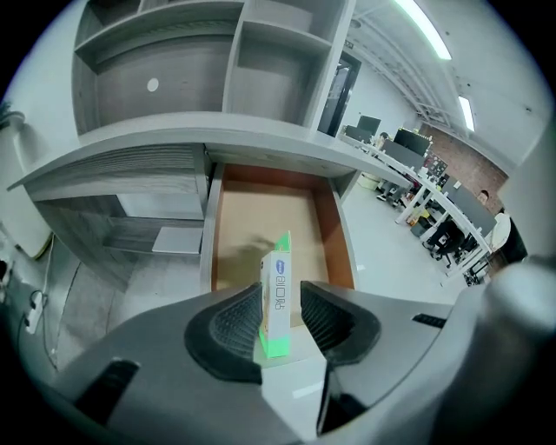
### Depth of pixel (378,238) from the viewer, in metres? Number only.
1.205

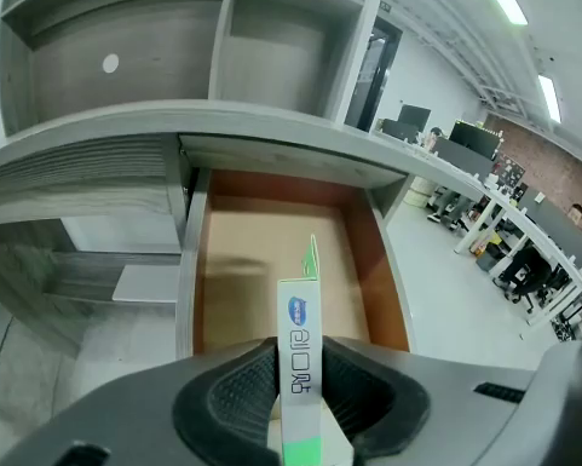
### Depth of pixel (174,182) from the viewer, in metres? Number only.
0.128

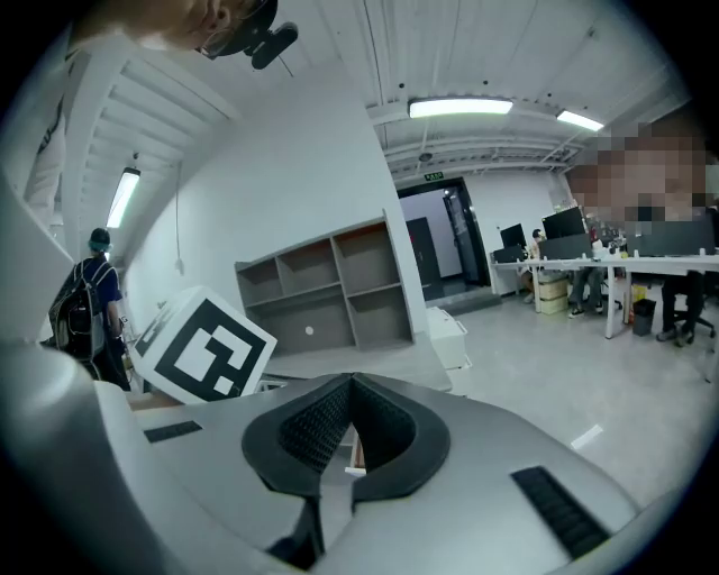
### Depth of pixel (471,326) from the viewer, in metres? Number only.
2.142

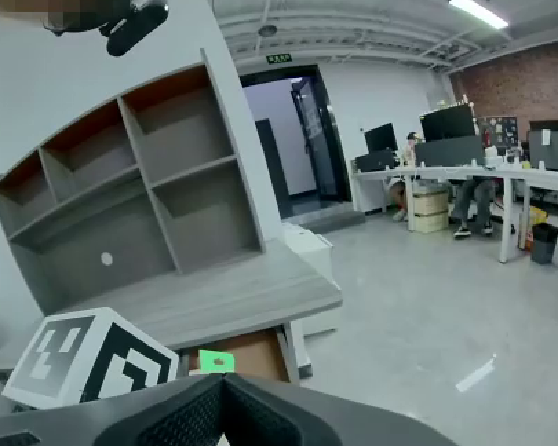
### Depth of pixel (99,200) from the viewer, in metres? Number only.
0.540

